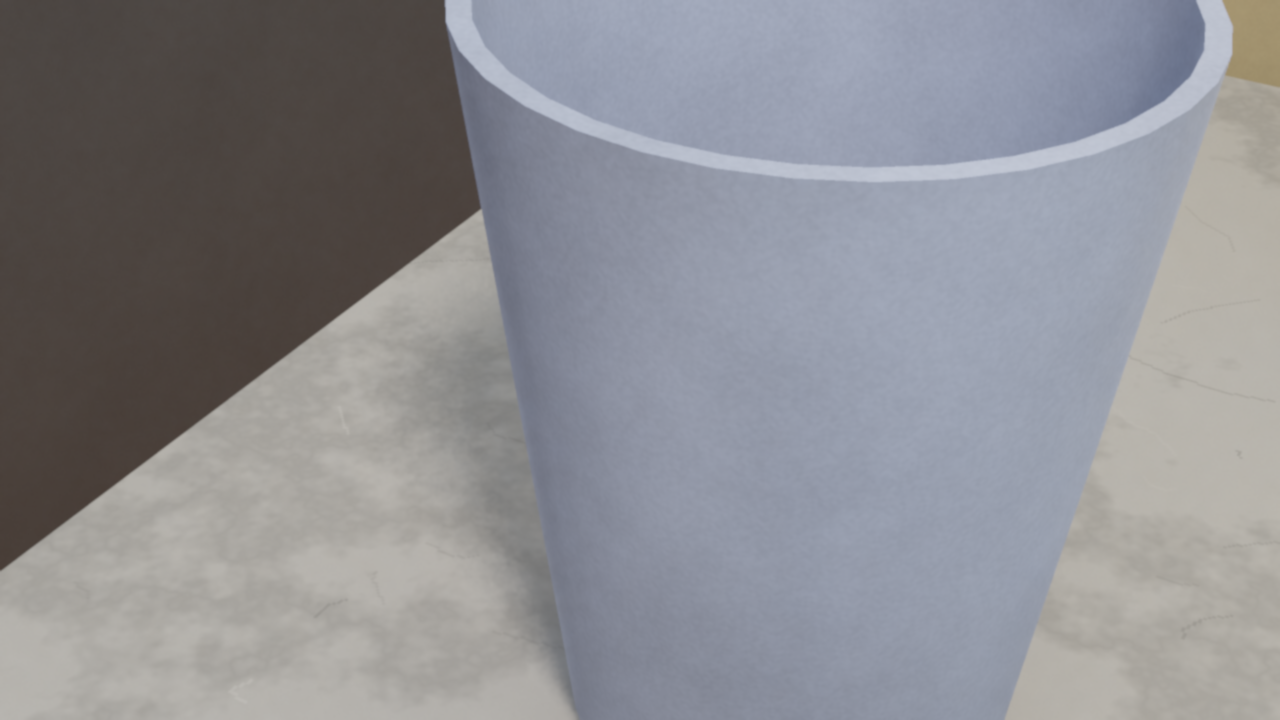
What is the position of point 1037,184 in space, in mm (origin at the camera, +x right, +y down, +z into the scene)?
(40, -18, 192)

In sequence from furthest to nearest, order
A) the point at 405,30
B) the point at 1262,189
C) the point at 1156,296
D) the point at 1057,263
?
the point at 405,30, the point at 1262,189, the point at 1156,296, the point at 1057,263

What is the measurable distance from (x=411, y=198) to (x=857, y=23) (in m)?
0.558

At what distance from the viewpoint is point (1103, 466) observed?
1.092 ft

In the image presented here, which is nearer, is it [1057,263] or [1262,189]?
[1057,263]

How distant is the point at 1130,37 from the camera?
24.3cm

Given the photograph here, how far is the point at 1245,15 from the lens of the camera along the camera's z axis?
1.492 ft

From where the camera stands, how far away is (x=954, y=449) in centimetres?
21.5

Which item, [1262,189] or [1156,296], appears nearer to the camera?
[1156,296]

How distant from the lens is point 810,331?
7.92 inches

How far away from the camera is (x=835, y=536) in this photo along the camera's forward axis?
0.221m

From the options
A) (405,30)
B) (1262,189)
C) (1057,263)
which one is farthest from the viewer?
(405,30)

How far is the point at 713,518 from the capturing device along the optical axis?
22.3cm

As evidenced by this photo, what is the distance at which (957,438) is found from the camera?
0.214 m

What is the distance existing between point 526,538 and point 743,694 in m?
0.081

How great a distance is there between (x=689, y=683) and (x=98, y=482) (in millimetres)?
486

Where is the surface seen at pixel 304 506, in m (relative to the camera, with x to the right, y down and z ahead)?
(-0.057, 0.025, 0.322)

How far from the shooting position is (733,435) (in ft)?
0.699

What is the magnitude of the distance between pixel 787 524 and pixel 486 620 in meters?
0.091

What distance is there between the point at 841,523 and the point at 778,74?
0.266 ft

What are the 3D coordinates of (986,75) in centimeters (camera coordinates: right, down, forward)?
(4.8, -3.9, 26.5)

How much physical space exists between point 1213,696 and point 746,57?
118 millimetres

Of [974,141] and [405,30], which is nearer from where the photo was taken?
[974,141]
